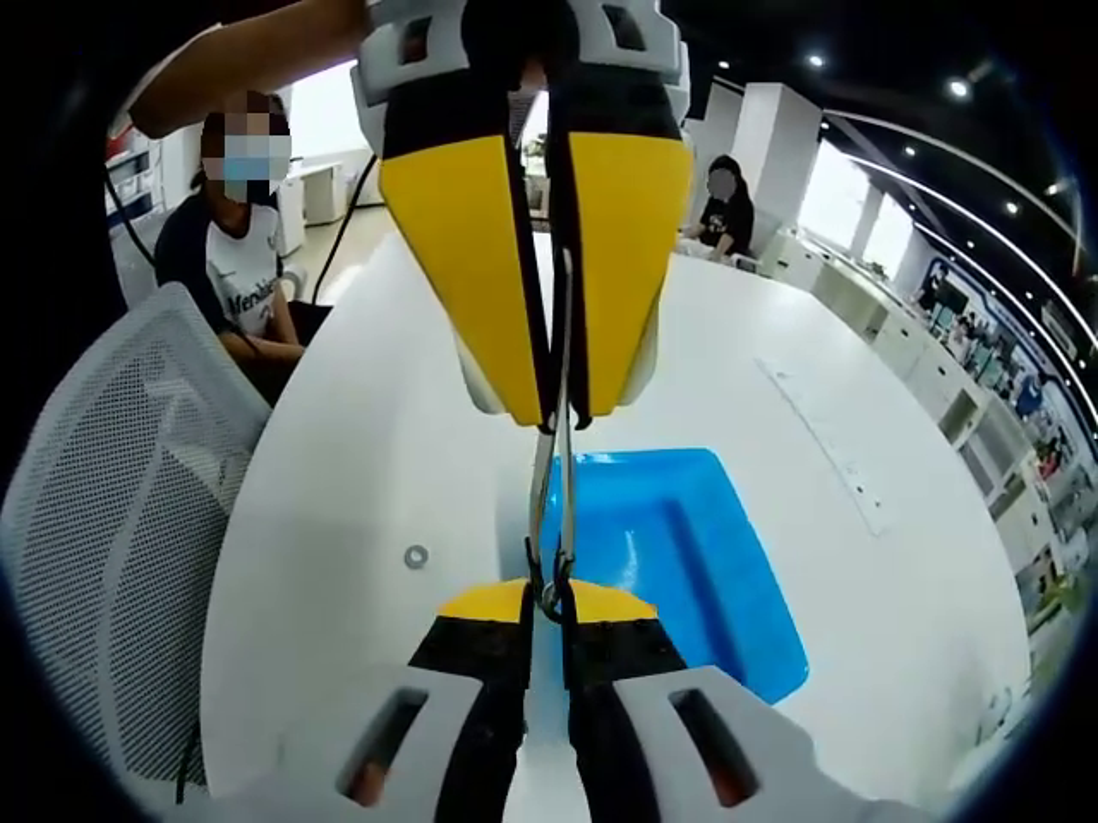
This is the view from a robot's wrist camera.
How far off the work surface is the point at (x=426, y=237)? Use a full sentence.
Relative to the work surface, the height of the point at (x=426, y=237) is 19.3 cm.
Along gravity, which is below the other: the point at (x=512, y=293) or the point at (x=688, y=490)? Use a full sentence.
Of the point at (x=512, y=293) and the point at (x=688, y=490), the point at (x=688, y=490) is lower.
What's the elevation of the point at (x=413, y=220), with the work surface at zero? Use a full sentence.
Measured up from the work surface, the point at (x=413, y=220) is at 19.5 cm.
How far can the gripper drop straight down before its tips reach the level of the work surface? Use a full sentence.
The fingertips are 7.9 cm off the work surface.
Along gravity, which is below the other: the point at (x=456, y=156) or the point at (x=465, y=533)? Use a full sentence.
Of the point at (x=456, y=156) and the point at (x=465, y=533), the point at (x=465, y=533) is lower.
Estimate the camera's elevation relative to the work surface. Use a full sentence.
The camera is 20.9 cm above the work surface.
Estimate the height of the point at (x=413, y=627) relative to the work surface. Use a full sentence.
Relative to the work surface, the height of the point at (x=413, y=627) is 0.0 cm.
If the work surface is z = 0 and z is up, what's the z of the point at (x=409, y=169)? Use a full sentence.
Relative to the work surface, the height of the point at (x=409, y=169) is 20.3 cm.
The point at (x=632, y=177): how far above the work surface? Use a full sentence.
Relative to the work surface, the height of the point at (x=632, y=177) is 20.5 cm.
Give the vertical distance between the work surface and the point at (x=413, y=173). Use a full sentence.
Relative to the work surface, the height of the point at (x=413, y=173) is 20.2 cm.
